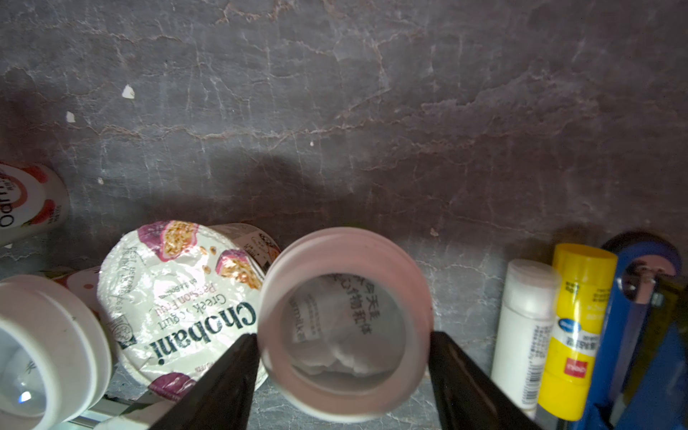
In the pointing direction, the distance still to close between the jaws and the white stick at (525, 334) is 3 cm.
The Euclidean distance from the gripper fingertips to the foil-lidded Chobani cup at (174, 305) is 9 cm.
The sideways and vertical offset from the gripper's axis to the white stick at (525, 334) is 11 cm right and 4 cm down.
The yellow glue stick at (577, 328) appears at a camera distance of 13 cm.
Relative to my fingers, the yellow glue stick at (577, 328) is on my right.
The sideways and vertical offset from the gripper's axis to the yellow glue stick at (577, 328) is 13 cm right and 3 cm down.
